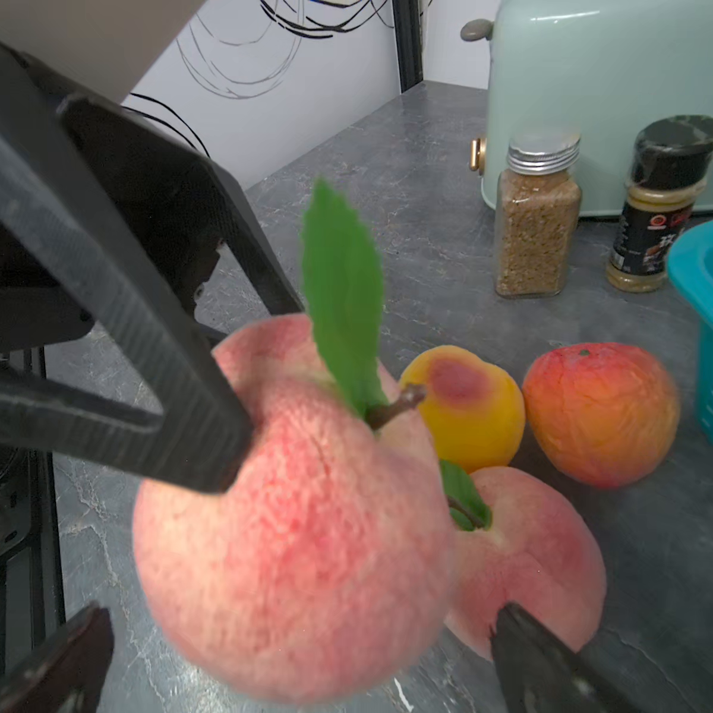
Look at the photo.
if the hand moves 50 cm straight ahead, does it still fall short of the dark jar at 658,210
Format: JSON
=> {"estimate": false}
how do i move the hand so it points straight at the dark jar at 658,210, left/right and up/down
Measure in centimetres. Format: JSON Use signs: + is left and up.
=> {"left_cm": -23.0, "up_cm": 5.0}
